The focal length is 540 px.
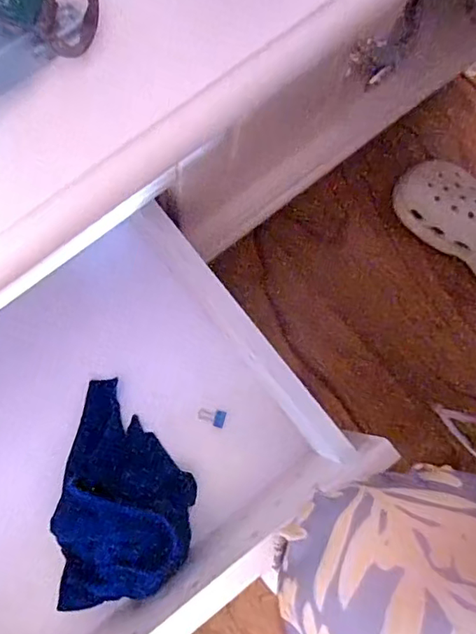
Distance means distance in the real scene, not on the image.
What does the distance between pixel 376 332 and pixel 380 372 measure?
54 millimetres

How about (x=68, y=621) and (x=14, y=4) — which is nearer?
(x=14, y=4)

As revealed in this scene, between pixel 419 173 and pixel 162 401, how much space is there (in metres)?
0.436

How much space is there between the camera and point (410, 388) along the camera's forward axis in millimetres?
726

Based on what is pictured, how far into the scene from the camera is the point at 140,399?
509mm

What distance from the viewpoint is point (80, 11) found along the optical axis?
25.7 centimetres

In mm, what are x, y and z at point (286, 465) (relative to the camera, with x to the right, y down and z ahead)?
(44, 139, 514)

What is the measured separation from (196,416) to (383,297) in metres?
0.354

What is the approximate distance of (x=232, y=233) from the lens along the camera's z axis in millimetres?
587

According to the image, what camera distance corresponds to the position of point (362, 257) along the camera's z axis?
0.756 metres

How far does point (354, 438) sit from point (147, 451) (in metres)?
0.186

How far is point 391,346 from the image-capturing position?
2.424ft

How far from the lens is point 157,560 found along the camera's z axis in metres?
0.439

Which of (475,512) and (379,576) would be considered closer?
(379,576)

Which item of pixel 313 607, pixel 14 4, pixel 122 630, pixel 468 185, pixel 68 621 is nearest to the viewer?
pixel 14 4

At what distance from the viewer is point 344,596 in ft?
0.846

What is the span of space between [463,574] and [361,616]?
0.160ft

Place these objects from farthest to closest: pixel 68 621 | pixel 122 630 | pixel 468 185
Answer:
pixel 468 185
pixel 68 621
pixel 122 630

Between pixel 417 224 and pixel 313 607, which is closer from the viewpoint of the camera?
pixel 313 607

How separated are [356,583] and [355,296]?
526 millimetres

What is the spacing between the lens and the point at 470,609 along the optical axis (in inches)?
9.68

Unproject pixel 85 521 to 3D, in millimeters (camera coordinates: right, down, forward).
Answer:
(-126, 168, 436)

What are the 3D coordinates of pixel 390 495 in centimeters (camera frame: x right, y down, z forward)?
(7.7, 9.1, 28.8)
